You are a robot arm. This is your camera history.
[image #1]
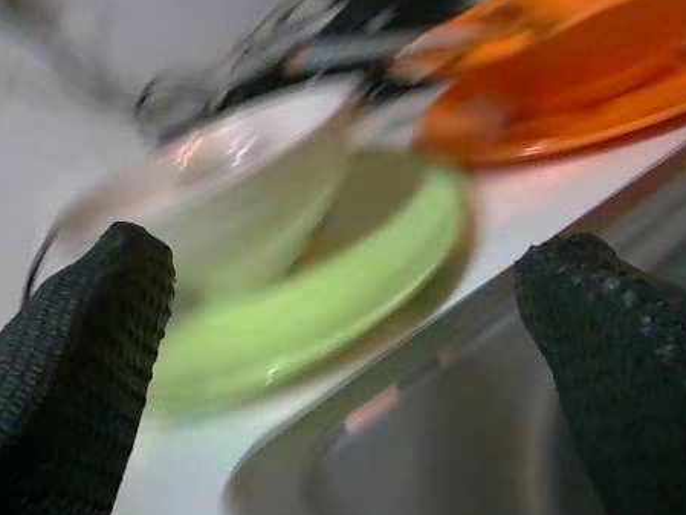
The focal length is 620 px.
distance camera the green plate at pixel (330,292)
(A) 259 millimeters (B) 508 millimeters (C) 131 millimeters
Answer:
(A)
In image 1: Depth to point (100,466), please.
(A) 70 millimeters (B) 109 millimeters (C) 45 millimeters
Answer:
(A)
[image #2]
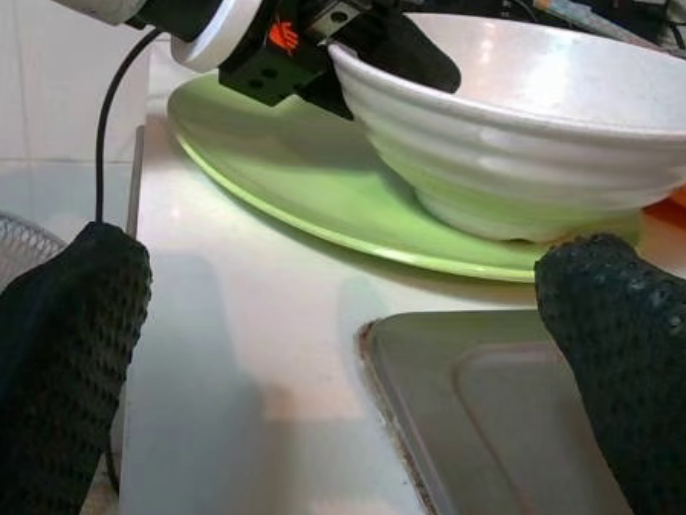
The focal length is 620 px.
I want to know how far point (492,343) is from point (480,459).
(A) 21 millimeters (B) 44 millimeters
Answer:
(B)
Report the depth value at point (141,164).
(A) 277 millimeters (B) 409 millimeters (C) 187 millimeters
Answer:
(A)
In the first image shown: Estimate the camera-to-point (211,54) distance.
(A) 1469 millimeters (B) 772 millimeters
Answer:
(B)
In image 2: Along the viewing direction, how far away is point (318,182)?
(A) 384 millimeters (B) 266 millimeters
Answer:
(B)
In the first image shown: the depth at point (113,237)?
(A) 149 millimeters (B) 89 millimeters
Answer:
(B)
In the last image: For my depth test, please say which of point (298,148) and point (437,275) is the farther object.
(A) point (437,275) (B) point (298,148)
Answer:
(B)
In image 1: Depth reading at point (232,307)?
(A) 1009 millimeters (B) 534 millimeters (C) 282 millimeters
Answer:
(C)
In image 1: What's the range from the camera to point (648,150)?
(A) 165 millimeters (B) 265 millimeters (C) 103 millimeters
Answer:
(B)
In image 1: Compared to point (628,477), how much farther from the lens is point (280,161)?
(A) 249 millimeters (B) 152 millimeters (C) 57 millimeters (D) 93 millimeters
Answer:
(B)
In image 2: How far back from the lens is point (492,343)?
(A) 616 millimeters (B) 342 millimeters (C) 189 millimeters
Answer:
(C)
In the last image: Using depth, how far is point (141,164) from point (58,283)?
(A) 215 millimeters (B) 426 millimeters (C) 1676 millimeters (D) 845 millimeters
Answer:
(A)
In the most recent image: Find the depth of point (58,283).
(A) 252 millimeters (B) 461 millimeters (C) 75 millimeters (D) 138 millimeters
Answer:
(C)
